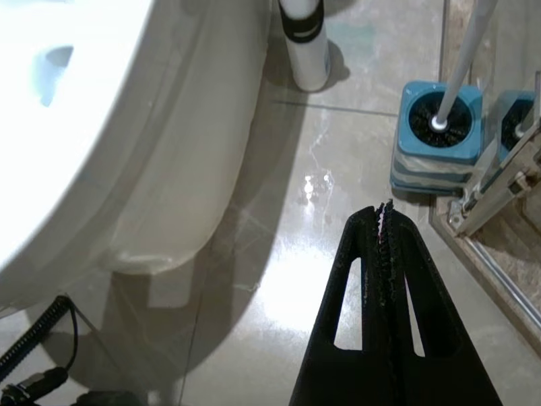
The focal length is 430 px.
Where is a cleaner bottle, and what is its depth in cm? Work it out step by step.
Pixel: (308, 69)
Endpoints: (287, 46), (327, 42)
Size in the image = sqrt((327 - 287)**2 + (46 - 42)**2) = 40 px
True size ~ 5.8 cm
Distance from the camera = focal length * true size / size in the image = 430 * 5.8 / 40 = 62.4 cm
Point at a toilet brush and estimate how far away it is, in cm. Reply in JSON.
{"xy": [439, 133], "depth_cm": 52.6}
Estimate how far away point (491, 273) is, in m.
0.605
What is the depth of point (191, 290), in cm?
67.1
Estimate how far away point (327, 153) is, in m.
0.701
